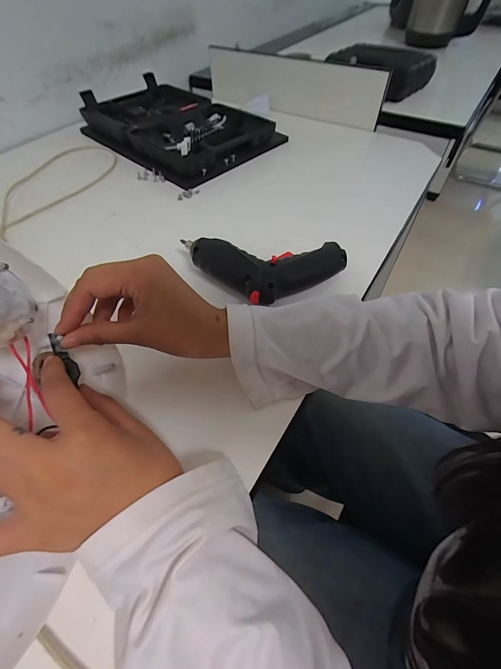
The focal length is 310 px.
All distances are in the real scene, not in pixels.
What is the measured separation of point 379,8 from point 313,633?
2072 millimetres

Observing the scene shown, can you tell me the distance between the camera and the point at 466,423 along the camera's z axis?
0.28 m

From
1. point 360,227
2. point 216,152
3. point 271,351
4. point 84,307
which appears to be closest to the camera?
point 84,307

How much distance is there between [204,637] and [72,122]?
85.0cm

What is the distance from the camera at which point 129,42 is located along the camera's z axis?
68.1cm

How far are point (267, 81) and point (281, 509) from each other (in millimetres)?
775

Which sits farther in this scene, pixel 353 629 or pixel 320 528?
pixel 320 528

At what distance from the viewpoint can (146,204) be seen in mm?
463

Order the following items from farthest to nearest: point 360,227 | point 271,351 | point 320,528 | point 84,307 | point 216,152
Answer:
point 360,227, point 216,152, point 320,528, point 271,351, point 84,307

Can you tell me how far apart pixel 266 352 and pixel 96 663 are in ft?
0.70

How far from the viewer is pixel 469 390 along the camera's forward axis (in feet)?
0.87

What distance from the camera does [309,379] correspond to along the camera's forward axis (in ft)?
0.87

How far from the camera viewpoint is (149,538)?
0.17 meters

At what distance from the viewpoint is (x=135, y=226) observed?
43.5cm

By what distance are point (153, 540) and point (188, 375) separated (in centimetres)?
13.7

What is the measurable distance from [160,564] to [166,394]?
0.13 meters

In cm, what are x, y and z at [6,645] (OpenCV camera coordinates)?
(-13.1, 16.7, 16.7)

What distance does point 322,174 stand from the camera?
0.65m

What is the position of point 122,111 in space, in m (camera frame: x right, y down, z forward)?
(-0.253, -0.441, 0.613)

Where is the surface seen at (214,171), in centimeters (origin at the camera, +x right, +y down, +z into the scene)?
(-5.8, -26.3, 50.0)

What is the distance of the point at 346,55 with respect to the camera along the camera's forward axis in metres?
0.72

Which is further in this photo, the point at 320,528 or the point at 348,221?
the point at 348,221

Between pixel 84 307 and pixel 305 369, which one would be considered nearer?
pixel 84 307
